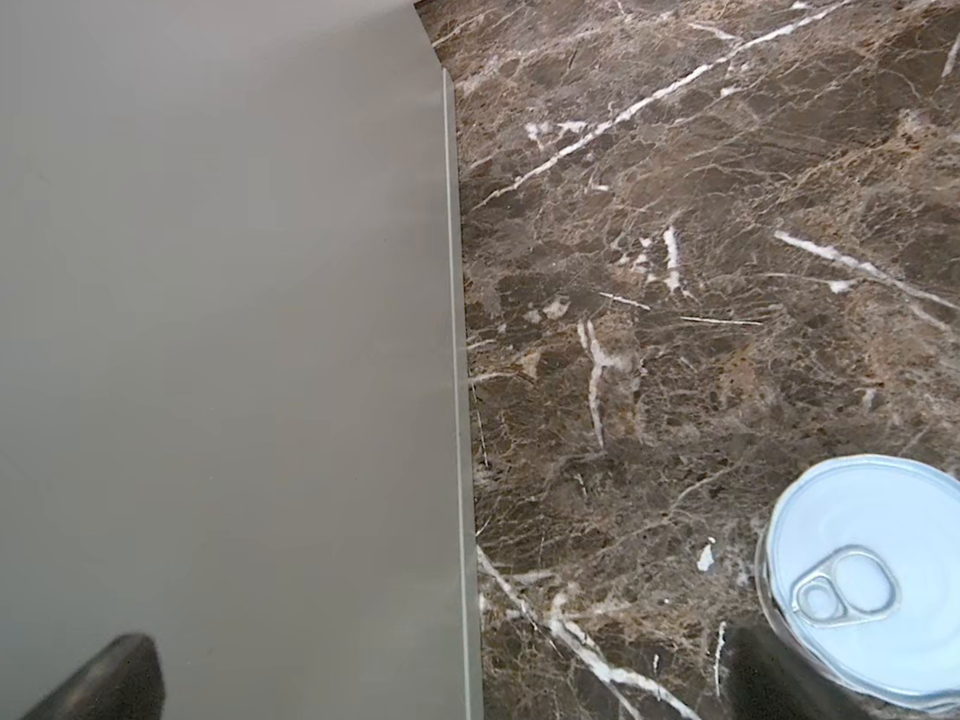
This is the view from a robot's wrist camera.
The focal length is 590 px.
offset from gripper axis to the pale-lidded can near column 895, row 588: Right by 15.4 cm, down by 7.4 cm.
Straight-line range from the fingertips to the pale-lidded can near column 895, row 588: 18.7 cm.
